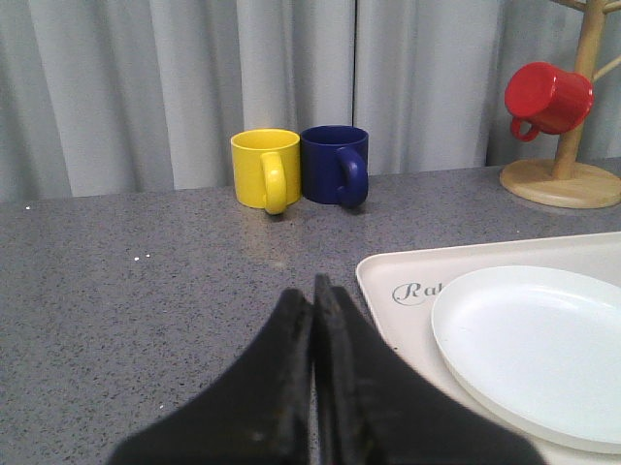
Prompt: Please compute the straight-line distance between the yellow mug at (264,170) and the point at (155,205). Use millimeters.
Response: Approx. 168 mm

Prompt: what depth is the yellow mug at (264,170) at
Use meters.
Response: Approx. 0.555 m

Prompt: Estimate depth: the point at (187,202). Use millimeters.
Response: Approx. 629 mm

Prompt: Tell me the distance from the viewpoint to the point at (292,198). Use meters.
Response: Approx. 0.612 m

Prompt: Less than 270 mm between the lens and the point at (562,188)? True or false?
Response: False

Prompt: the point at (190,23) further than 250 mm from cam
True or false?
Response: True

